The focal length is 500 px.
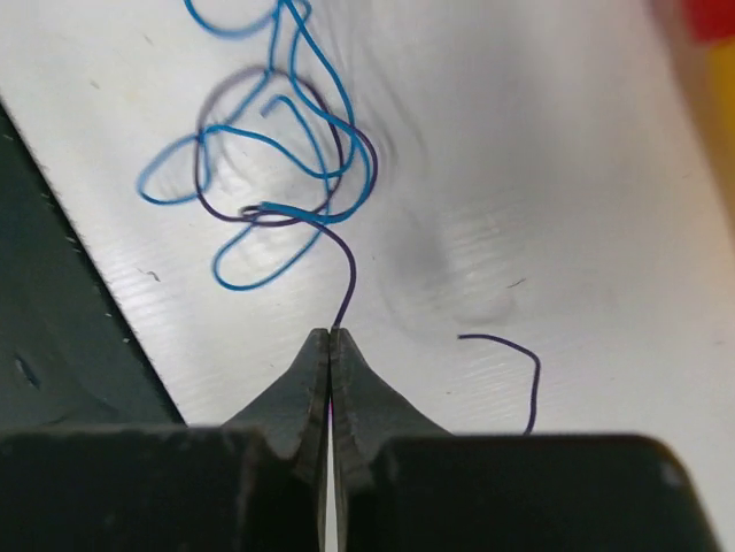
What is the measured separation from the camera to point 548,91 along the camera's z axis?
178mm

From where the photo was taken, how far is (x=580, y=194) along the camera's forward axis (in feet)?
0.620

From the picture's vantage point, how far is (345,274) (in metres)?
0.207

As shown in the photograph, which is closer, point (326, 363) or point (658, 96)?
point (326, 363)

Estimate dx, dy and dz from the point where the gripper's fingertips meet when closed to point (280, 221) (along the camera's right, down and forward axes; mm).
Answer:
(-23, -41, 52)

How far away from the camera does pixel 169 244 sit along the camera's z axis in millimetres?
208

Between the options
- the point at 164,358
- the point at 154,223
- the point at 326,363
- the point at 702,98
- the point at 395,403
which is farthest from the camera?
the point at 164,358

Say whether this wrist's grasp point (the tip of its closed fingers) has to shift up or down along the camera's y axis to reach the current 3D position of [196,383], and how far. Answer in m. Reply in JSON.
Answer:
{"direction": "down", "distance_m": 0.033}

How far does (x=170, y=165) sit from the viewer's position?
19.6cm

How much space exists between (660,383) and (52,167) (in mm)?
273

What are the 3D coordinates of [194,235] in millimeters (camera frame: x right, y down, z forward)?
(-75, -18, 206)

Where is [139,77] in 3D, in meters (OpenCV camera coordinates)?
(-0.089, -0.077, 0.185)

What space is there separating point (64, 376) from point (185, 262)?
97 millimetres

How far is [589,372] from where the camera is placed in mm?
214

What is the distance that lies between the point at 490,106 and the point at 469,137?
13 mm

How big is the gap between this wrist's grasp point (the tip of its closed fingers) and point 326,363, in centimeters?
3.8

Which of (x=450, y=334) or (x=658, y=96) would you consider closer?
(x=658, y=96)

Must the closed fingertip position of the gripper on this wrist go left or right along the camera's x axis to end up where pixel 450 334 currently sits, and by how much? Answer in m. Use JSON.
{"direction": "right", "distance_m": 0.048}

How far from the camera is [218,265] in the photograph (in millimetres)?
210

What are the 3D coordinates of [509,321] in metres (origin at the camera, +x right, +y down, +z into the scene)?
(0.058, 0.019, 0.208)

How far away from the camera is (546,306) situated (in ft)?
0.672

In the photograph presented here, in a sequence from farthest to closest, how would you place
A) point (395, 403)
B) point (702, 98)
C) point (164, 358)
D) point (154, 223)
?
1. point (164, 358)
2. point (154, 223)
3. point (702, 98)
4. point (395, 403)

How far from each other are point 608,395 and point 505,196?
3.88 inches

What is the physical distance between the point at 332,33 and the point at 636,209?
0.129 meters

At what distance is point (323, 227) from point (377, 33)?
7.4cm

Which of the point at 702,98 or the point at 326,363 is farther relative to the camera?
the point at 702,98

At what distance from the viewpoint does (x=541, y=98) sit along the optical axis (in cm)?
17.8
